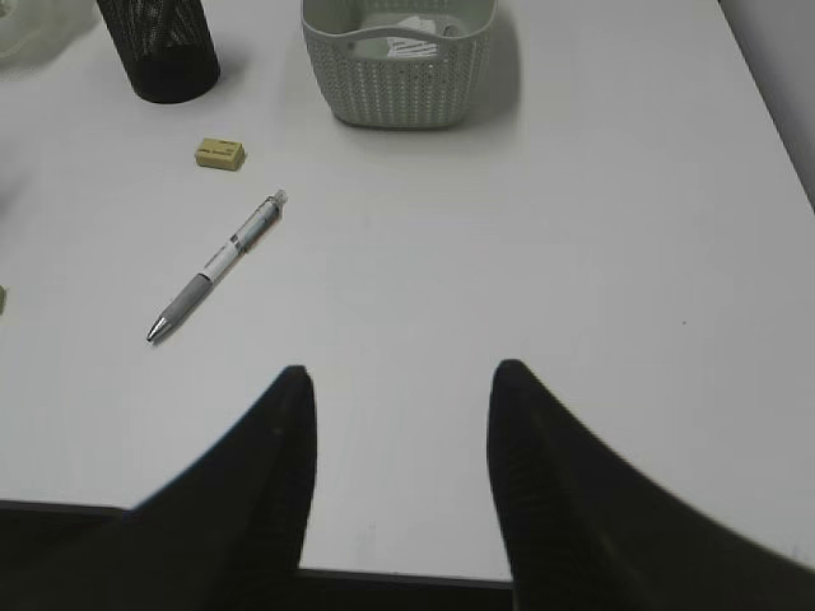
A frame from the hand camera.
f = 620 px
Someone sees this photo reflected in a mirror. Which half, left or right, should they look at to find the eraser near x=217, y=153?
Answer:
Right.
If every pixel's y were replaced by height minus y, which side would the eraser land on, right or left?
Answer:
Left.
